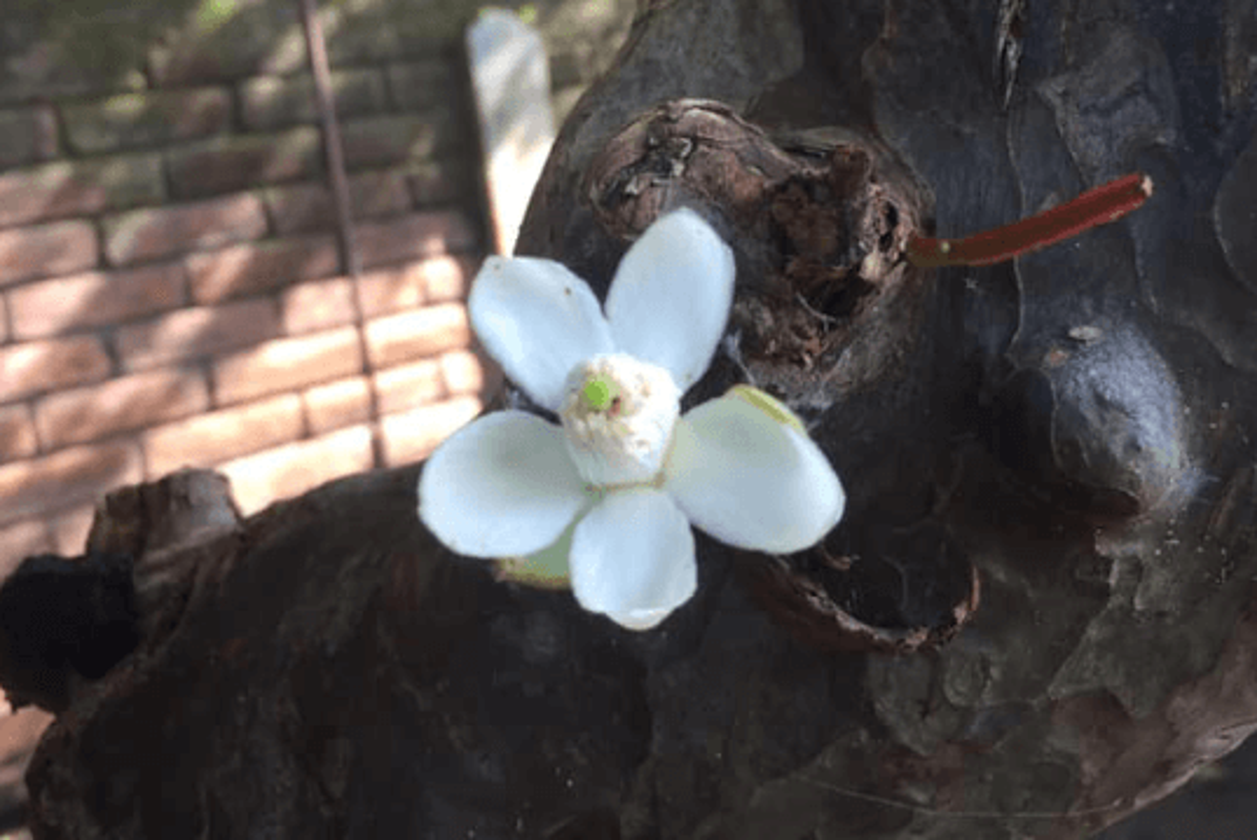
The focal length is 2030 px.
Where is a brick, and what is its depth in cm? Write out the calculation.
Position in the image: (94, 300)
Endpoints: (12, 314), (183, 281)
Apparent size = sqrt((183 - 12)^2 + (314 - 281)^2) = 174 px
Real size ≈ 20.5 cm
Depth = focal length * real size / apparent size = 2030 * 20.5 / 174 = 239.2 cm
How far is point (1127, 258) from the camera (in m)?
0.766
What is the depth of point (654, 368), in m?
0.678
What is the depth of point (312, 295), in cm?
261.4
